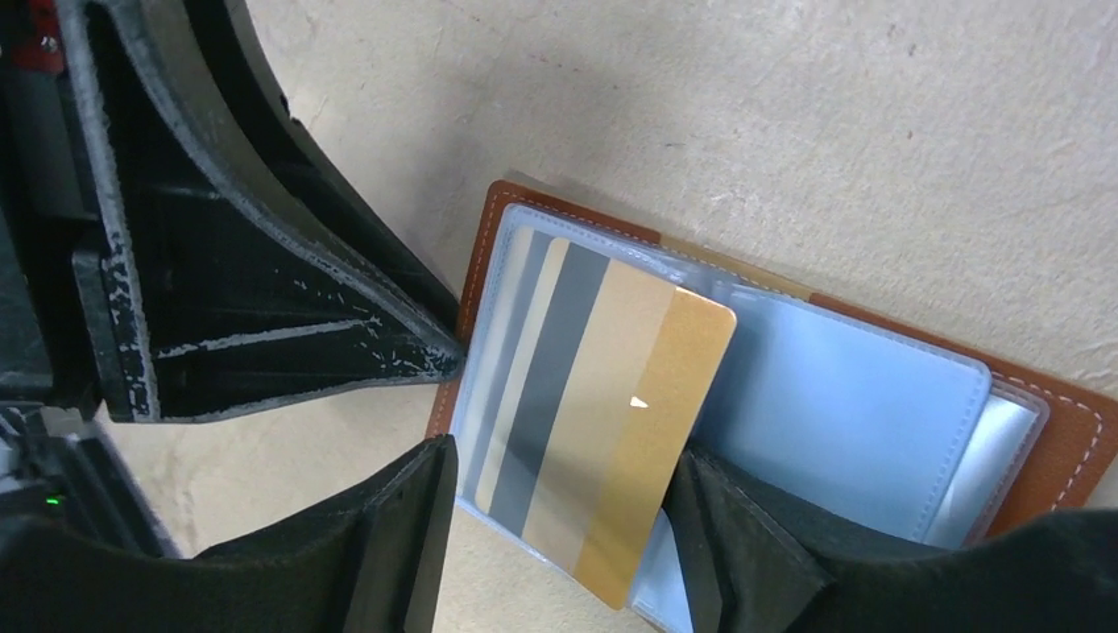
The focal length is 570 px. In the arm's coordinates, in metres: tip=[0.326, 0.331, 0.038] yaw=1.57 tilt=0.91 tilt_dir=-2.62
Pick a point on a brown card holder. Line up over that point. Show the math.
Brown card holder: at (1073, 454)
Where the gripper would land: (570, 422)
Gap right in the picture ≈ 0.106 m
Gap up in the picture ≈ 0.002 m
Picture right, in the arm's axes = (cos(yaw), sin(yaw)) = (cos(1.57), sin(1.57)) = (0.001, 1.000)
Picture up, in the arm's axes = (-sin(yaw), cos(yaw)) = (-1.000, 0.001)
Move = gap right × picture right + gap up × picture up = 0.106 × (0.001, 1.000) + 0.002 × (-1.000, 0.001) = (-0.002, 0.106) m
New position = tip + move = (0.326, 0.331) + (-0.002, 0.106) = (0.324, 0.437) m
Distance to move = √((-0.002)² + 0.106²) = 0.106 m
Lined up to begin with (within 0.02 m)? 0.106 ≥ 0.02, so no
